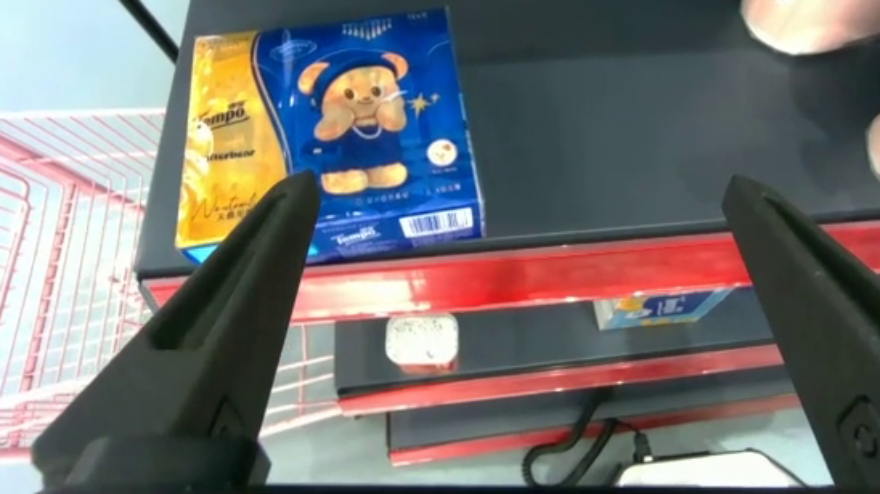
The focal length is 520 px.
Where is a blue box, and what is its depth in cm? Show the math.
Pixel: (328, 100)
Edge pixels: (184, 158), (466, 125)
Size in pixels = sqrt((466 - 184)^2 + (158 - 125)^2) = 284 px
Physical size ≈ 15.3 cm
Distance = focal length * physical size / size in pixels = 520 * 15.3 / 284 = 28.0 cm
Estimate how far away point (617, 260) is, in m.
0.313
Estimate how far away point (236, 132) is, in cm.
28.4
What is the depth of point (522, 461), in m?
1.088
